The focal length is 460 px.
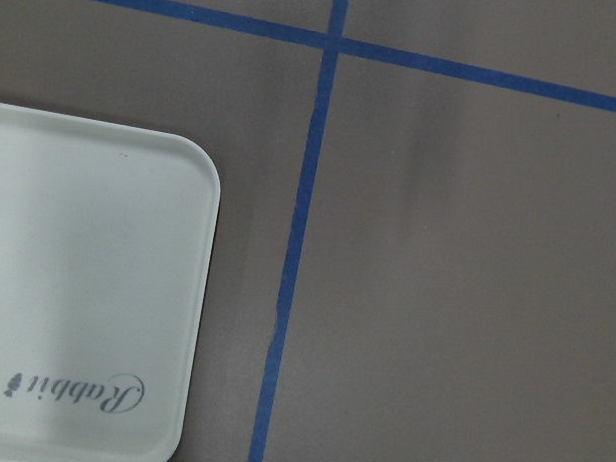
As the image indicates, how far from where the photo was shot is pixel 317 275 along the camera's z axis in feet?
1.026

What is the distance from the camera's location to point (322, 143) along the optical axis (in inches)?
12.09

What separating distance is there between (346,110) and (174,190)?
12.4 cm

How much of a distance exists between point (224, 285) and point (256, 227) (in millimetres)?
44

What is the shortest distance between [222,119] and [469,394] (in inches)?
9.99

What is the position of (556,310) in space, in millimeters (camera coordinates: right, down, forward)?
(175, 56, 327)

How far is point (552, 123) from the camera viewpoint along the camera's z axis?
0.317 metres

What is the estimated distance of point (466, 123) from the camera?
313 mm

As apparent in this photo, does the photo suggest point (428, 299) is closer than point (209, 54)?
No

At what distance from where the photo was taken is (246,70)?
300 mm

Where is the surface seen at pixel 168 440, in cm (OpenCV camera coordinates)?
(-9.3, 13.9, 30.8)

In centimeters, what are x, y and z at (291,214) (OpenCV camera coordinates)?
(-1.1, -1.1, 30.9)

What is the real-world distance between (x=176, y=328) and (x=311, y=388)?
99 mm

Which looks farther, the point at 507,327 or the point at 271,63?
the point at 507,327

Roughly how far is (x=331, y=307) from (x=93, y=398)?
16.7 centimetres

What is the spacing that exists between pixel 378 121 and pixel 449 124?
4.9 centimetres

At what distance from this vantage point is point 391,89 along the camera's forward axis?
308 mm

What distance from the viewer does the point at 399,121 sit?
0.310 metres

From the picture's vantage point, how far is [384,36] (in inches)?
12.02

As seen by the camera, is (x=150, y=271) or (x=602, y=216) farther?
(x=602, y=216)

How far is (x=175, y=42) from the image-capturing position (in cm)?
29.6
